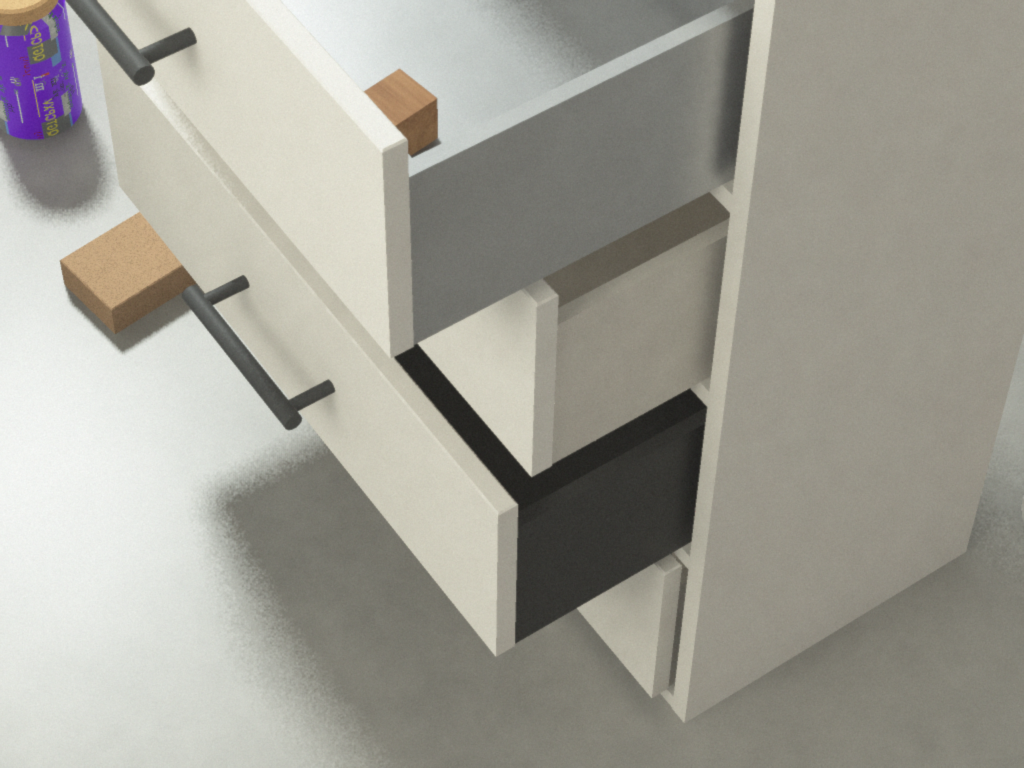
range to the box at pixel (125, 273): 170 centimeters.
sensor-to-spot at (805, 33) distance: 110 centimeters.
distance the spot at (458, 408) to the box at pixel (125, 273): 34 centimeters.
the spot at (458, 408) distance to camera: 146 centimeters.
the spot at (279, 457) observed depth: 164 centimeters.
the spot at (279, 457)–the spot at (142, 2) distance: 51 centimeters.
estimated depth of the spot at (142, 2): 118 centimeters.
